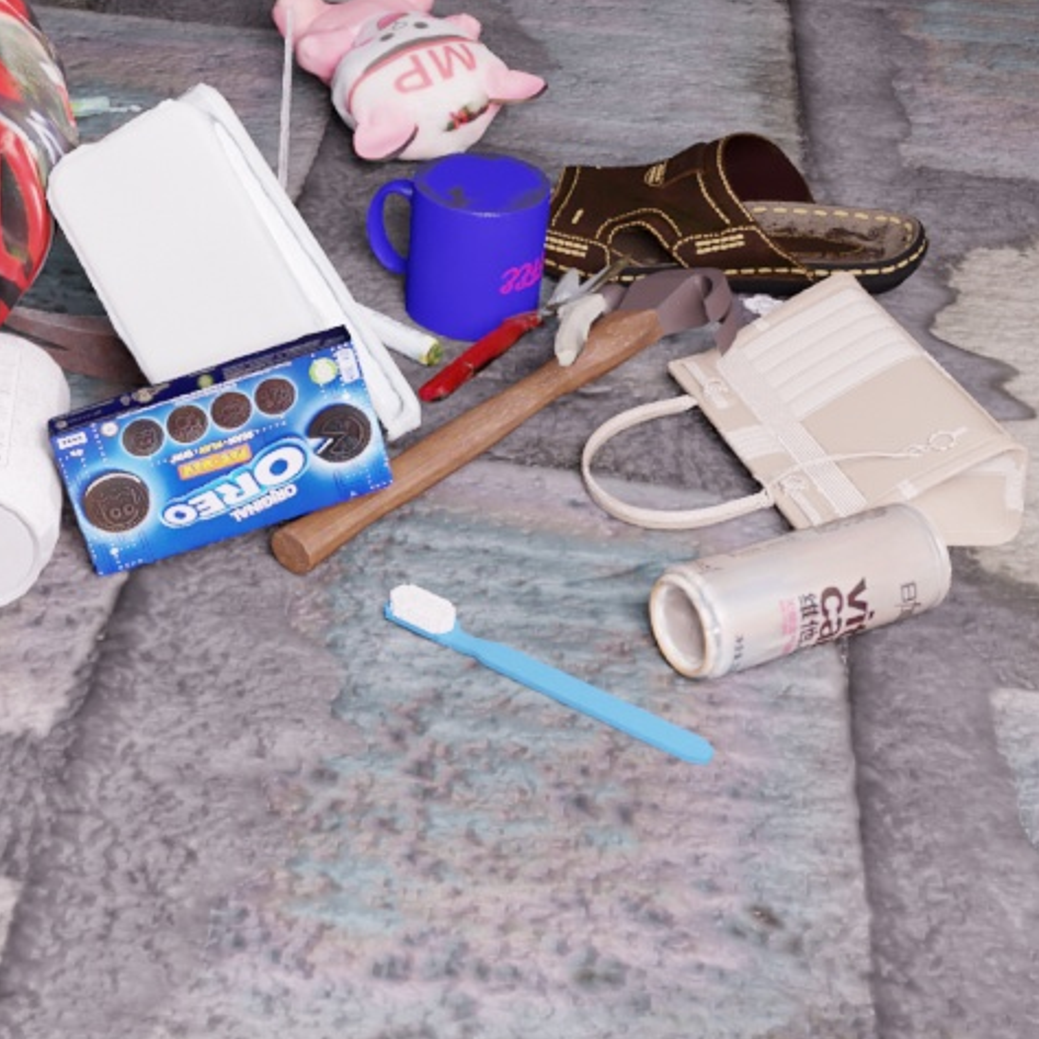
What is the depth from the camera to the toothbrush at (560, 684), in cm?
90.6
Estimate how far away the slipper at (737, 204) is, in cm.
121.6
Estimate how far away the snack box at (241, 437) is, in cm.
95.4
